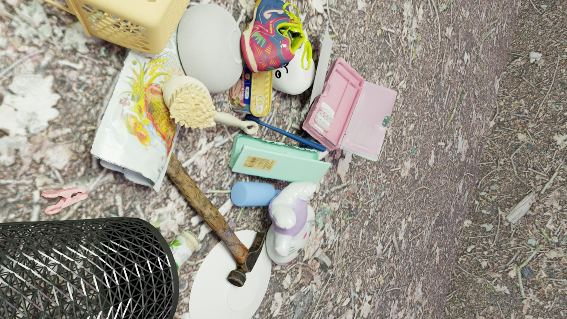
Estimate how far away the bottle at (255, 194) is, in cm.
81.5
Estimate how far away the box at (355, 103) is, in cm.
91.7
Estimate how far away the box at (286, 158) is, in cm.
77.1
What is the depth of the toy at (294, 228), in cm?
83.8
